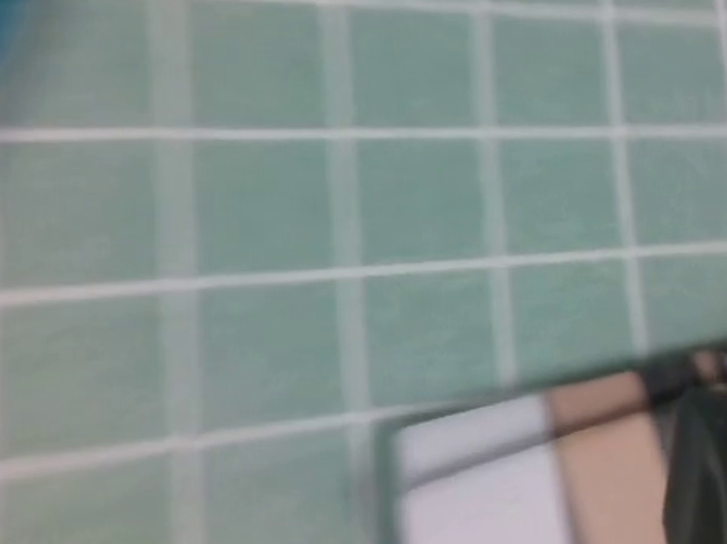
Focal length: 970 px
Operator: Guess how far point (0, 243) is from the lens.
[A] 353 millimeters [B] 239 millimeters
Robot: B
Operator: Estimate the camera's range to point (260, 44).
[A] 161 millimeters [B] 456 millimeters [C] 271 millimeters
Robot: C
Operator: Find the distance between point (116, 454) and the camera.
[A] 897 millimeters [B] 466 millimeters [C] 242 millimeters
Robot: C
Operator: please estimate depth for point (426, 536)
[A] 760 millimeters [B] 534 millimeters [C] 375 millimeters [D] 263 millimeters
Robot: D
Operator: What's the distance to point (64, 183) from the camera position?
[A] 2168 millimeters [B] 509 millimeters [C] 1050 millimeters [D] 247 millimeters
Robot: D
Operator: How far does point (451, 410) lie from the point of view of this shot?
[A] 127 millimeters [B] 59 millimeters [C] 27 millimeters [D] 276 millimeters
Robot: D
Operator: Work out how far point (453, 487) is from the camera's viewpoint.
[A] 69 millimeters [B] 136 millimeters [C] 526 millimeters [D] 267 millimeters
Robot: D
